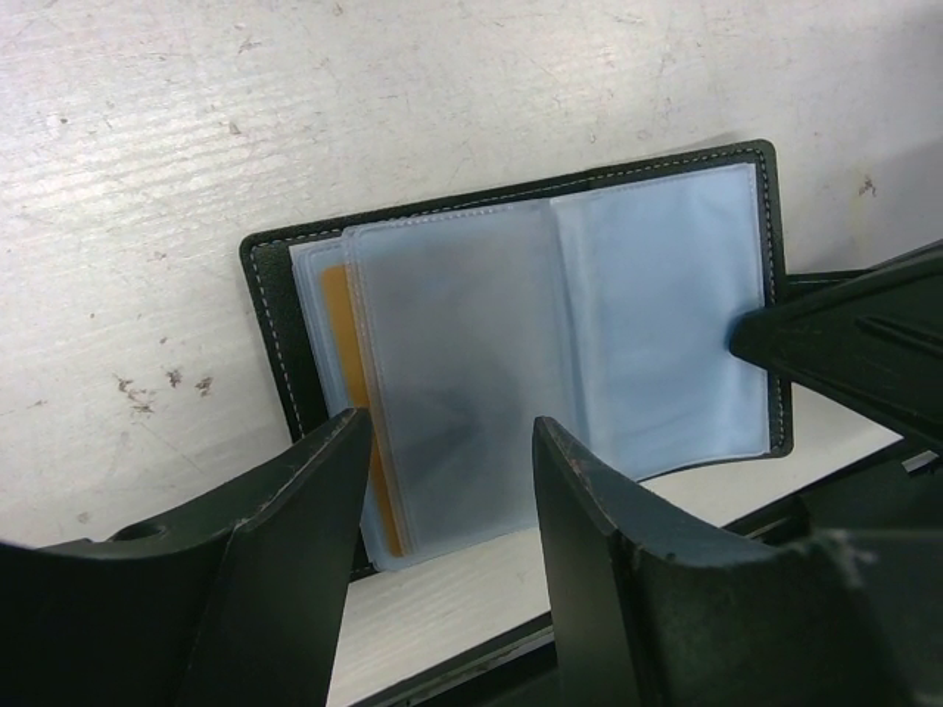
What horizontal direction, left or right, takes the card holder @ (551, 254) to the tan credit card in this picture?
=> left
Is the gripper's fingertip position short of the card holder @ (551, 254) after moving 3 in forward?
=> no
